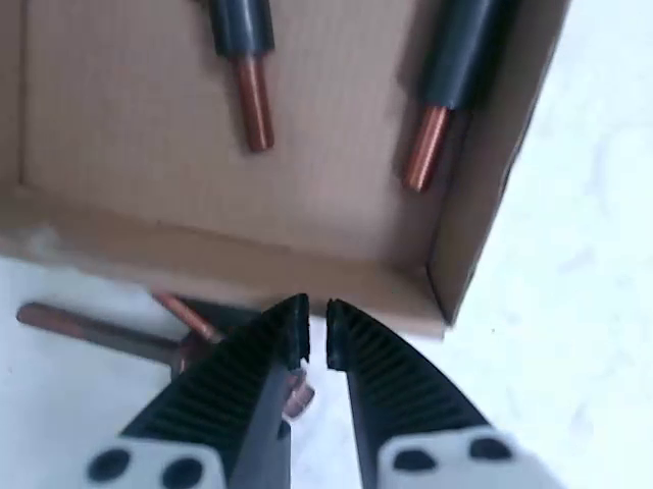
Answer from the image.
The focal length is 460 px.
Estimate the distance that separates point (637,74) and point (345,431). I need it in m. 0.164 m
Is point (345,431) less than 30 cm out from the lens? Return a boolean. true
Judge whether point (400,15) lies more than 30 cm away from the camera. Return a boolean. false
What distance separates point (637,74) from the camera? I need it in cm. 14.4 cm
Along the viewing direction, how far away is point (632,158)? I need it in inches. 6.0 in
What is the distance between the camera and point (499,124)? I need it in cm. 12.7 cm
